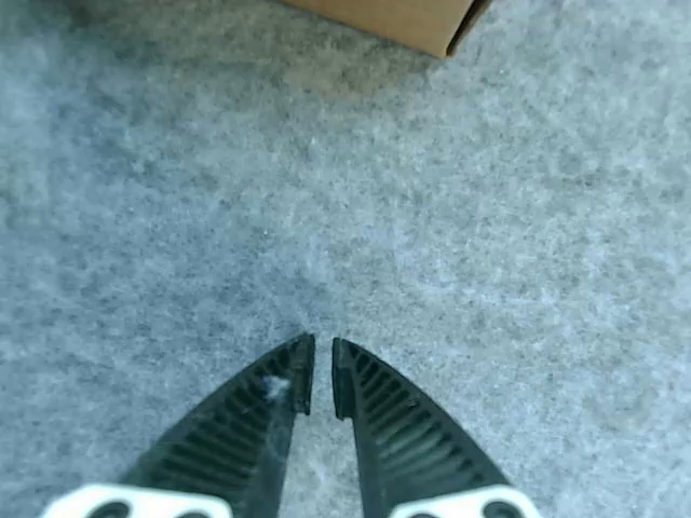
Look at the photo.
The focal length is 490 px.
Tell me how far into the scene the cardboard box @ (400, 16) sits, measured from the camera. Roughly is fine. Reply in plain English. I'd estimate 0.13 m.
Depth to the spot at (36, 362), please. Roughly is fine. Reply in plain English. Close to 0.12 m.
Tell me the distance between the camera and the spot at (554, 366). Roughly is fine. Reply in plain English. Approximately 0.14 m.
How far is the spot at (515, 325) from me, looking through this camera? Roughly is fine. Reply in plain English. Roughly 0.14 m.
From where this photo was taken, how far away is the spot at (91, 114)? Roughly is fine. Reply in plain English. The spot at (91, 114) sits about 0.13 m away.
